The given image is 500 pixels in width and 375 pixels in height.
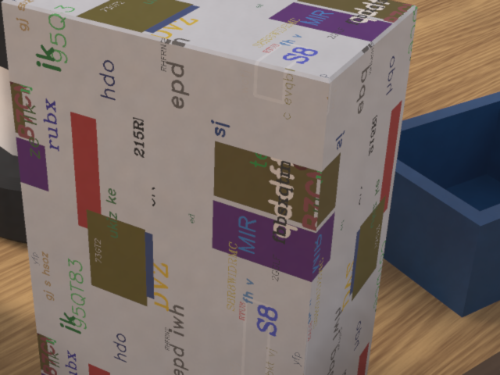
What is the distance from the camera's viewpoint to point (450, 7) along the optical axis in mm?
721

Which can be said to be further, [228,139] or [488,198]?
[488,198]

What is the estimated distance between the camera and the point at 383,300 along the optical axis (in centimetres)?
39.3

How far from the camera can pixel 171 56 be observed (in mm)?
236

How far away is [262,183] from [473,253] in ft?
0.517

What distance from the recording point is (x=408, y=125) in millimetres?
435

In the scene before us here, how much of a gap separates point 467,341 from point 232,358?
0.135 m

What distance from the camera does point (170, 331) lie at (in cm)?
28.4

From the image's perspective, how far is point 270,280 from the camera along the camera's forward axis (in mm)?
254

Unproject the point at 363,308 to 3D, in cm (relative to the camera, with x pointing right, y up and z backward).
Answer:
(3.8, -4.1, -30.7)

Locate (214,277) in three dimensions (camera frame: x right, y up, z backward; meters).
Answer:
(-0.010, -0.026, -0.264)

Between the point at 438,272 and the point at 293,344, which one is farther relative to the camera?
the point at 438,272

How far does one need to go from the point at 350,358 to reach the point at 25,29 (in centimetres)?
15.1

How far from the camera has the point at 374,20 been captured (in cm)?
25.2

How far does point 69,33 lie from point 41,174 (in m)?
0.052

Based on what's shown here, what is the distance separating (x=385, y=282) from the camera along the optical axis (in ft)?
1.327

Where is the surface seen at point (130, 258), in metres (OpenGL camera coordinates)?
(-0.036, -0.022, -0.278)

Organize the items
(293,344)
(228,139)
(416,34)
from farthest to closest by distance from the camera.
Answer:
(416,34) > (293,344) > (228,139)

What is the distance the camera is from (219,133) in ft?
0.786

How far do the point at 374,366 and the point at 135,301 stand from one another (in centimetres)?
11.6

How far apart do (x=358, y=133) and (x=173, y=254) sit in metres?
0.066

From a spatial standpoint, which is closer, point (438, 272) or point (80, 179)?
point (80, 179)

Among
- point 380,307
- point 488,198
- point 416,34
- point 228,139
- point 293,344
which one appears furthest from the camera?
point 416,34
